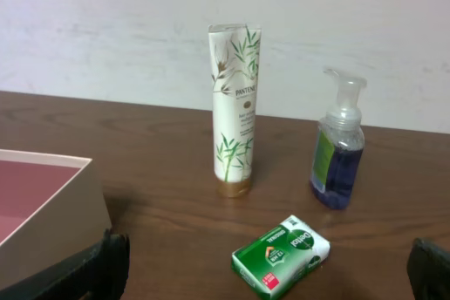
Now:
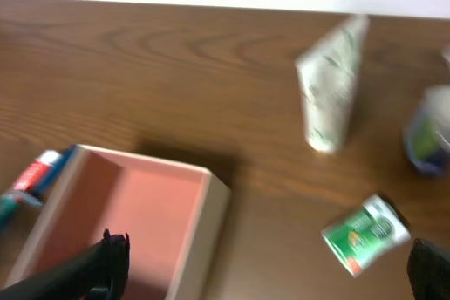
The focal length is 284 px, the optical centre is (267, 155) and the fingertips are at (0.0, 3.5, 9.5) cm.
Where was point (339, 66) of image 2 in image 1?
[241, 57]
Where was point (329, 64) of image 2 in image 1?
[232, 47]
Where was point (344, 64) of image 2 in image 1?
[244, 58]
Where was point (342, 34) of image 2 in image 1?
[244, 28]
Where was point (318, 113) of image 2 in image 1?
[224, 102]
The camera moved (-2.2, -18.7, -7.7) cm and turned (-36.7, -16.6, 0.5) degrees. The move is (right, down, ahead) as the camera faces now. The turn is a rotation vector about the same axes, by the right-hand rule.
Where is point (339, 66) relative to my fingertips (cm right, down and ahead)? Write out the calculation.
Same point in image 1: (241, 57)
Lens distortion: small
Corrected for the turn = (241, 57) rotated by (36.7, 16.6, -0.5) degrees = (336, -270)
Disparity in y = -270 − 66 = -336 px
Pixels from centre = -270 − 155 = -425 px
Depth = (focal length × move down − pixels from centre × move ahead) / disparity = (284 × (-18.7) − (-425) × (-7.7)) / (-336) = (-5310.8 − 3272.5) / (-336) = -8583.3 / (-336) = 25.5 cm
Right of the camera = (x − centre x) × depth / focal length = (339 − 267) × 25.5 / 284 = 6.5 cm
Down from the camera = (y − centre y) × depth / focal length = (66 − 155) × 25.5 / 284 = -8.0 cm
From the fingertips = (right, down, depth) − fingertips = (6.5, -8.0, 25.5) − (0.0, 3.5, 9.5) = (6.5, -11.5, 16.0) cm
Between the fingers? no
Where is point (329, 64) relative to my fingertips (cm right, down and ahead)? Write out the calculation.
Same point in image 1: (232, 47)
Lens distortion: small
Corrected for the turn = (232, 47) rotated by (36.7, 16.6, -0.5) degrees = (321, -294)
Disparity in y = -294 − 64 = -358 px
Pixels from centre = -294 − 155 = -449 px
Depth = (focal length × move down − pixels from centre × move ahead) / disparity = (284 × (-18.7) − (-449) × (-7.7)) / (-358) = (-5310.8 − 3457.3) / (-358) = -8768.1 / (-358) = 24.5 cm
Right of the camera = (x − centre x) × depth / focal length = (329 − 267) × 24.5 / 284 = 5.3 cm
Down from the camera = (y − centre y) × depth / focal length = (64 − 155) × 24.5 / 284 = -7.9 cm
From the fingertips = (right, down, depth) − fingertips = (5.3, -7.9, 24.5) − (0.0, 3.5, 9.5) = (5.3, -11.4, 15.0) cm
Between the fingers? no
